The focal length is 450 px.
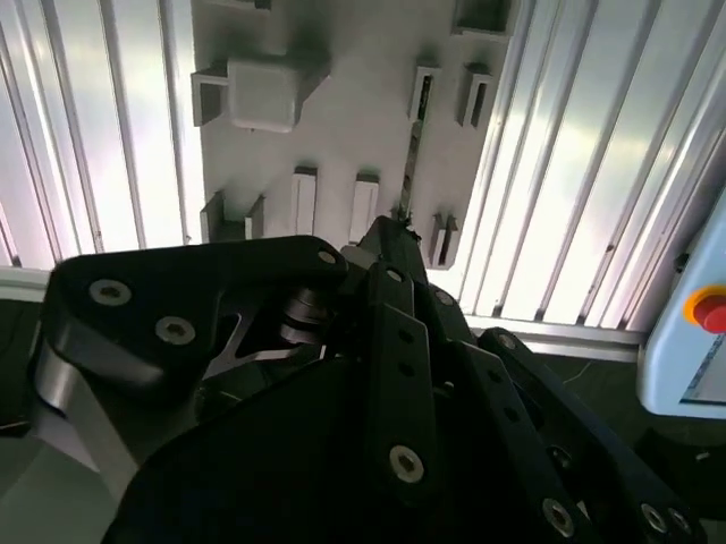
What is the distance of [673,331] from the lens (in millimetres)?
366

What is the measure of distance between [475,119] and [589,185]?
0.12 meters

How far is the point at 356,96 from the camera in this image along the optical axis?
31.4 centimetres

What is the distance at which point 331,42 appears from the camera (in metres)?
0.30

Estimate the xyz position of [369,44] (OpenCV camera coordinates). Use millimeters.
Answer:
(5, -150, 298)

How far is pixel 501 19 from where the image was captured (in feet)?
0.86

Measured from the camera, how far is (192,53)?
31.1 cm

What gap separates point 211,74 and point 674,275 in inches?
15.68

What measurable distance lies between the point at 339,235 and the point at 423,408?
297mm

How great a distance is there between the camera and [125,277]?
0.08 meters

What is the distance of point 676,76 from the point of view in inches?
12.11

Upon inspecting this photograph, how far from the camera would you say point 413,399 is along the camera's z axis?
0.252ft

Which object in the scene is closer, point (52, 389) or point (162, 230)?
point (52, 389)

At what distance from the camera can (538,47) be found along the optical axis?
302 millimetres

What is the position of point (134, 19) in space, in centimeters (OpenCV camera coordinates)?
(-15.4, -16.9, 30.1)

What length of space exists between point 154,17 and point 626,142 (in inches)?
13.66

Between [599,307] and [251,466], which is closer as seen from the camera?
[251,466]

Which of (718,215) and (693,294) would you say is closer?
(718,215)

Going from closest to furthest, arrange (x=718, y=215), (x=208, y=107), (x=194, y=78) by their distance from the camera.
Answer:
1. (x=194, y=78)
2. (x=208, y=107)
3. (x=718, y=215)

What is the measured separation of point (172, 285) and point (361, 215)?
10.82 inches

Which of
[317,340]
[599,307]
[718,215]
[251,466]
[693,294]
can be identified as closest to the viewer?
[251,466]

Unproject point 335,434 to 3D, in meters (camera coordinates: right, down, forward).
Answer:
(-0.004, 0.026, 0.071)
